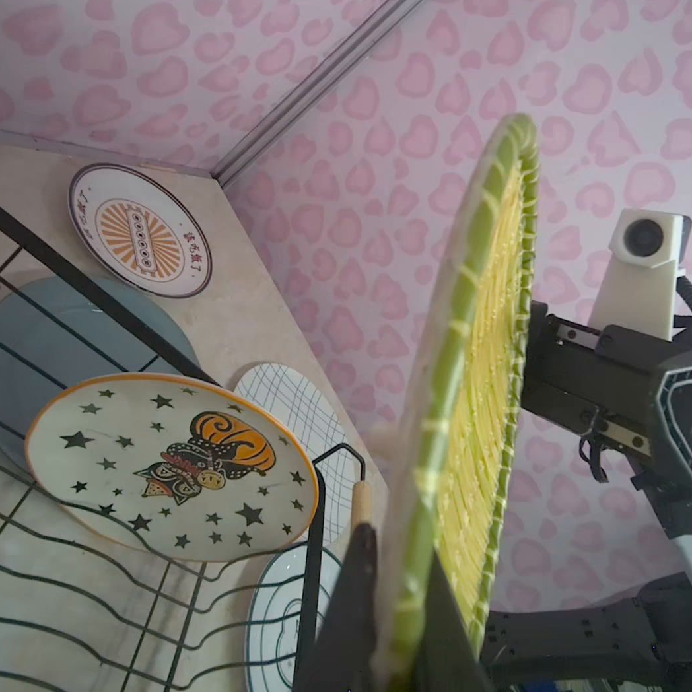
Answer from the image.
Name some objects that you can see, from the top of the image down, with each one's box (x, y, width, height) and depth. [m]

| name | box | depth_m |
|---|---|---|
| white plate with sunburst | [69, 163, 143, 135] | 0.601 |
| white plate with stars | [26, 373, 290, 188] | 0.360 |
| white plate with circles | [246, 546, 95, 146] | 0.487 |

